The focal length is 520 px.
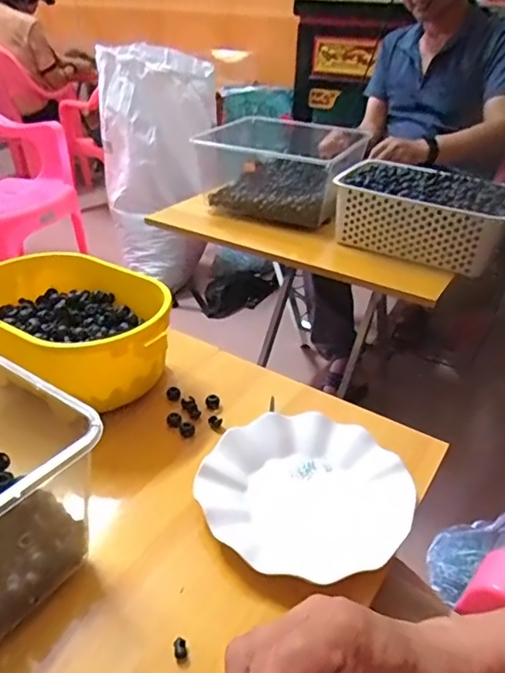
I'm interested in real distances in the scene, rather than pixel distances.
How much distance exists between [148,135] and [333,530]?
4.999 ft

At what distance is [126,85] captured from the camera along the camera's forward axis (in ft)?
5.353

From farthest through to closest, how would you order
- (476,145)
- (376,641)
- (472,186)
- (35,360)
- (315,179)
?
(476,145), (315,179), (472,186), (35,360), (376,641)

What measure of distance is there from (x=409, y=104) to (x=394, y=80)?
89mm

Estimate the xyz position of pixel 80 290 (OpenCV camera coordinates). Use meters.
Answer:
(-0.218, -0.058, 0.667)

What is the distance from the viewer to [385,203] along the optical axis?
2.971ft

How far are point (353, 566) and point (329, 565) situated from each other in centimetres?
1.9

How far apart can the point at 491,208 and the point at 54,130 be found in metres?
1.461

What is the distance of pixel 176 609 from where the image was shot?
0.376 metres

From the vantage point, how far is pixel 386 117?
1620 millimetres

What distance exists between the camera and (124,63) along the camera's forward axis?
1.624 meters

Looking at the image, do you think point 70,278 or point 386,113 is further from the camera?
point 386,113

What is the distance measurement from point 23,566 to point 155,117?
60.70 inches

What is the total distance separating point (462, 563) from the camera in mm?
881

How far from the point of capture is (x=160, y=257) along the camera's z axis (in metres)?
1.815

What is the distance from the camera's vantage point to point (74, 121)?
255.1cm

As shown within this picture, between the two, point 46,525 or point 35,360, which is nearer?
point 46,525

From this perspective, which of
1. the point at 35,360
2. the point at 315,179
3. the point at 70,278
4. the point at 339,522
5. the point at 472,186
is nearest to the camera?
the point at 339,522

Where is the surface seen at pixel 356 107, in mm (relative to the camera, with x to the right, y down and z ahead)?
(370, -810, 1887)

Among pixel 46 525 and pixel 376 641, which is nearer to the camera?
pixel 376 641

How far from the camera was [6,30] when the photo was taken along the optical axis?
7.398ft

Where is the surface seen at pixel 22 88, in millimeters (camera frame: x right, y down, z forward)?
(-1028, -1107, 2398)

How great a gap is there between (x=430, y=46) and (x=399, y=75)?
4.09 inches
